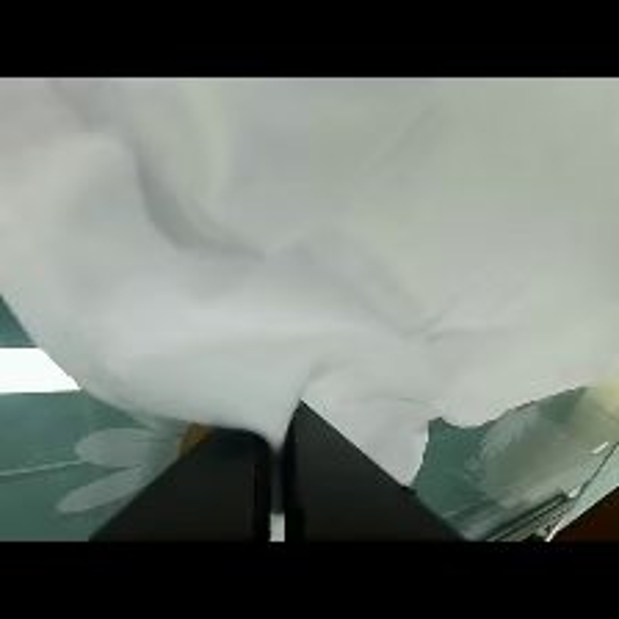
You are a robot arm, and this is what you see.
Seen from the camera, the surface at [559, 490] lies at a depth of 27.6 inches.
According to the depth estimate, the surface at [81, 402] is 7.3 inches from the camera.
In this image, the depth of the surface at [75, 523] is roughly 8.3 inches.
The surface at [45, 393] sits 6.9 inches from the camera.
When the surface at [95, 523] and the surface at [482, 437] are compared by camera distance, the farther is the surface at [482, 437].
